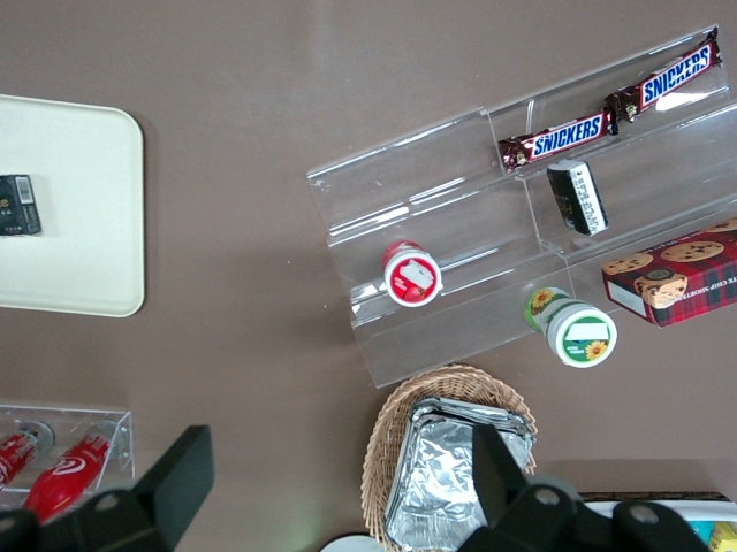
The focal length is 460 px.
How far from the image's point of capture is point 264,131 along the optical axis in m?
0.551

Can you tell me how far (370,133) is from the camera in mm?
552

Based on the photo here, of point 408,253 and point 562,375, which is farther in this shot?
point 562,375

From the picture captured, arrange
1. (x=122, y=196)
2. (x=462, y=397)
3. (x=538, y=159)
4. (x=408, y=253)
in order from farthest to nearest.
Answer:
1. (x=462, y=397)
2. (x=122, y=196)
3. (x=538, y=159)
4. (x=408, y=253)

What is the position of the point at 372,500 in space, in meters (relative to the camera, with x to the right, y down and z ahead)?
(-0.004, 0.309, 0.620)

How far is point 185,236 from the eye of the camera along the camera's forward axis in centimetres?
58.1

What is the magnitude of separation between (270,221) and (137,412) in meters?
0.334

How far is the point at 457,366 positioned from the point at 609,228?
0.261 metres

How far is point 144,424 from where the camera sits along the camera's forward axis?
647 mm

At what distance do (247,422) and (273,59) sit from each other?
0.478 metres

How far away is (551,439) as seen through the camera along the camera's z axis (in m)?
0.662

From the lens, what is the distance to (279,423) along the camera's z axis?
64.7cm

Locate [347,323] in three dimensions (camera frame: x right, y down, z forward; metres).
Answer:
(-0.038, 0.069, 0.617)

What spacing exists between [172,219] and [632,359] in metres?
0.640

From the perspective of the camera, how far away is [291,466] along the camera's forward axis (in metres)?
0.664

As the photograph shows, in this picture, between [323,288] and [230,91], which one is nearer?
[230,91]

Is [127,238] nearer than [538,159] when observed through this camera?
No

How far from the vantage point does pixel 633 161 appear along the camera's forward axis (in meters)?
0.568

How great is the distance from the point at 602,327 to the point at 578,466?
0.414m

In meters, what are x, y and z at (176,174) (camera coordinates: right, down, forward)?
(-0.244, -0.121, 0.563)

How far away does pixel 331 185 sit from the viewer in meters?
0.565

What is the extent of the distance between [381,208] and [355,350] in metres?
0.197

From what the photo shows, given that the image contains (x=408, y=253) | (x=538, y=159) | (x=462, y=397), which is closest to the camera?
(x=408, y=253)
